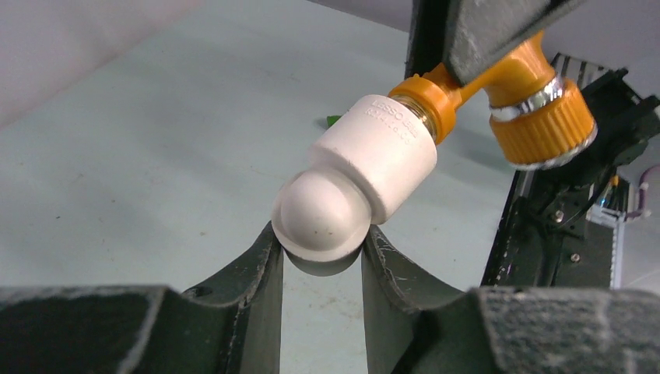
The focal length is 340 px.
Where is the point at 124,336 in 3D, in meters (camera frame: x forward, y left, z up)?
(0.033, 0.021, -0.015)

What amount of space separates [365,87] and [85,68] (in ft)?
1.64

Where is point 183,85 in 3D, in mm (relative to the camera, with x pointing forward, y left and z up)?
(574, 258, 177)

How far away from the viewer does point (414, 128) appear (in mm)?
107

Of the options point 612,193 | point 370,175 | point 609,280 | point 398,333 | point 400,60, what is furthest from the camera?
point 400,60

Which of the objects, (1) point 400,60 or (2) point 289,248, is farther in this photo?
(1) point 400,60

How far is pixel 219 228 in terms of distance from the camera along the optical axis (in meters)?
0.42

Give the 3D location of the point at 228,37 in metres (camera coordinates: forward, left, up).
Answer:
(0.660, 0.207, 0.299)

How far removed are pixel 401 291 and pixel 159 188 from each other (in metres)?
0.45

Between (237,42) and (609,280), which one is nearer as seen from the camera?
(609,280)

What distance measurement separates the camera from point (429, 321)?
0.05 meters

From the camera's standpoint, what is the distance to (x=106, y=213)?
1.404ft

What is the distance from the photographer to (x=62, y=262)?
390 millimetres

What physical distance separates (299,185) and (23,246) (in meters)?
0.47

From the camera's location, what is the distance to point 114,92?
56.2 cm

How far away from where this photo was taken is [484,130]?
52.9cm

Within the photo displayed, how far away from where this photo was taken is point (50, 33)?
0.53 meters

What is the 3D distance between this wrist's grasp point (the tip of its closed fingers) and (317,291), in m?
0.25

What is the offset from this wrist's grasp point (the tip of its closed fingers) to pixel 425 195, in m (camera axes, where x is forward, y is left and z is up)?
(0.305, -0.129, 0.007)

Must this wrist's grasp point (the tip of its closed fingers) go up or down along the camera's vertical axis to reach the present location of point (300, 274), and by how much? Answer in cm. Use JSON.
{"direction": "down", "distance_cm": 8.3}

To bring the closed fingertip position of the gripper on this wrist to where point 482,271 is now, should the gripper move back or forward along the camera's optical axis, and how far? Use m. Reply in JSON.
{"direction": "forward", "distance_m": 0.247}

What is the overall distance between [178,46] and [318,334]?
58.9 cm

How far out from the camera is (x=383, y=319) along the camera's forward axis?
0.09m

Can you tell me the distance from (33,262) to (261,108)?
0.35 meters

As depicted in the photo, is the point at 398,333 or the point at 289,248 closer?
the point at 398,333

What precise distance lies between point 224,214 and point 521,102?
0.37 metres

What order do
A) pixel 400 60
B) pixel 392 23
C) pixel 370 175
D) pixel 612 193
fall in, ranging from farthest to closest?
1. pixel 392 23
2. pixel 400 60
3. pixel 612 193
4. pixel 370 175
